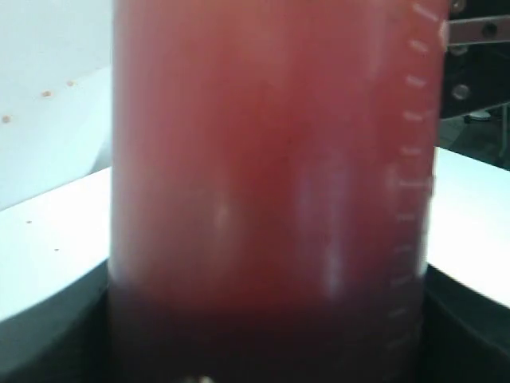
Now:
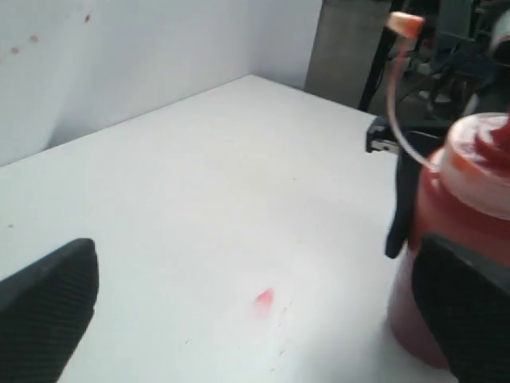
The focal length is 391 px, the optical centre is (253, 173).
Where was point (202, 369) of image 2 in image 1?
out of view
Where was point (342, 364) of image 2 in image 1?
out of view
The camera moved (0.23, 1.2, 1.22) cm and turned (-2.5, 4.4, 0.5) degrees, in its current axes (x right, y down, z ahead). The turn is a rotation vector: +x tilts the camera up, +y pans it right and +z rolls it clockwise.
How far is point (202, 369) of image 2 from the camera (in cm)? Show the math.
Match in image 1: out of view, so can't triangulate
Depth by eye ≈ 25.3 cm
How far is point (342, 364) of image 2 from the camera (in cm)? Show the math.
Match in image 1: out of view, so can't triangulate
Depth by eye ≈ 27.2 cm
